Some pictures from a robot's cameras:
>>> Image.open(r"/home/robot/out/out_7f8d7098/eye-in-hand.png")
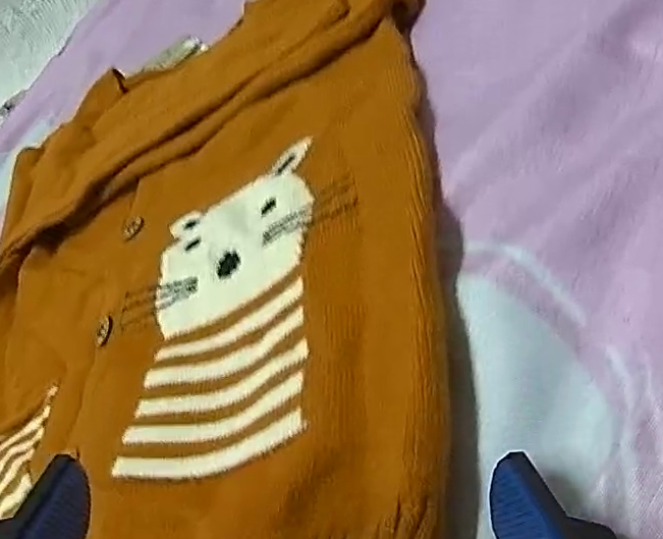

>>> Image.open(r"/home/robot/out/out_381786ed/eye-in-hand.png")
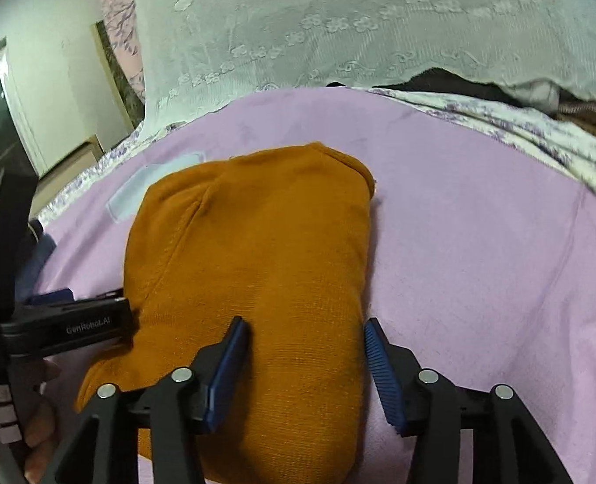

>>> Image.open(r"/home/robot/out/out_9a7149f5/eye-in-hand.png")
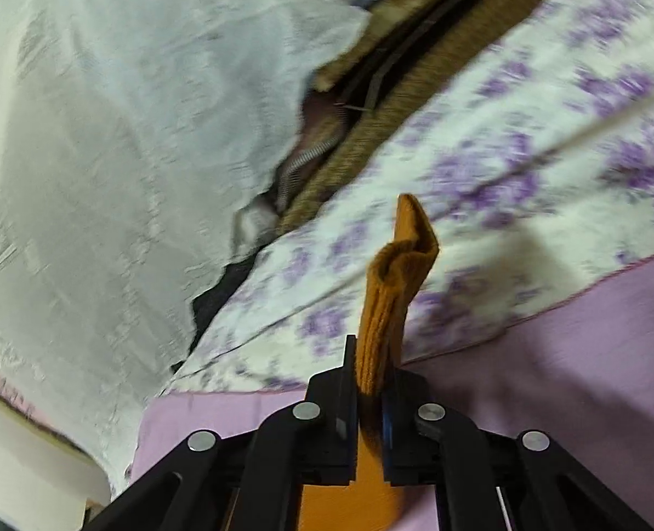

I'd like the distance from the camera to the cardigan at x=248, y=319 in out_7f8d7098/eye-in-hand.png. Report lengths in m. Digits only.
0.196
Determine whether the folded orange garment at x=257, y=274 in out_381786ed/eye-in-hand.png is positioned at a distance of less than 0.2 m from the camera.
yes
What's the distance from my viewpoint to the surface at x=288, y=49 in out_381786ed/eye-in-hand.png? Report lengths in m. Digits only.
0.519
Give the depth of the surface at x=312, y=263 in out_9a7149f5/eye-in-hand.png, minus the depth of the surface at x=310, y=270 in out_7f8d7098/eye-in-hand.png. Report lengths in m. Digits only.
0.092
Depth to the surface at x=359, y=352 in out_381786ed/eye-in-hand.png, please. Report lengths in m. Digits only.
0.105
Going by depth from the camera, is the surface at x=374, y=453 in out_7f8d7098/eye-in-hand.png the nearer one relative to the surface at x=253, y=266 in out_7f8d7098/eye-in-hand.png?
yes
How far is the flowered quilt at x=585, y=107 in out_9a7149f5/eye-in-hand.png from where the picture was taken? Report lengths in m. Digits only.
0.111
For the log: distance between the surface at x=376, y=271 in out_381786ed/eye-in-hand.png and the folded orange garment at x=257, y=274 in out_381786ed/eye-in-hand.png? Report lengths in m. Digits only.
0.072
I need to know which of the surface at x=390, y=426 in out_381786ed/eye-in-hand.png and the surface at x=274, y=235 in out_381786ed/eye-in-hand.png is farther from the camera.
surface at x=274, y=235 in out_381786ed/eye-in-hand.png
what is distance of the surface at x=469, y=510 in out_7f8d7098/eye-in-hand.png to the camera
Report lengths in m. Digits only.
0.119
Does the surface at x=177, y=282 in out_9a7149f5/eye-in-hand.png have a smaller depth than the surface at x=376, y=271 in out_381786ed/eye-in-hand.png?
no
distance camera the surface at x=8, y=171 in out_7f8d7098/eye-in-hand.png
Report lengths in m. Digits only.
0.619
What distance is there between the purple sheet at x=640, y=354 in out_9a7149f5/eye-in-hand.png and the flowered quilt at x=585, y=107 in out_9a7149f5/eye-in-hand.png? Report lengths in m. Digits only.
0.113
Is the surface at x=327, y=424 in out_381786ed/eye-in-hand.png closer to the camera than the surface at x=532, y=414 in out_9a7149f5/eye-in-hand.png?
yes
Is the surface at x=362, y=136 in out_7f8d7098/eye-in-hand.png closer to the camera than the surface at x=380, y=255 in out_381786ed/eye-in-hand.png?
no
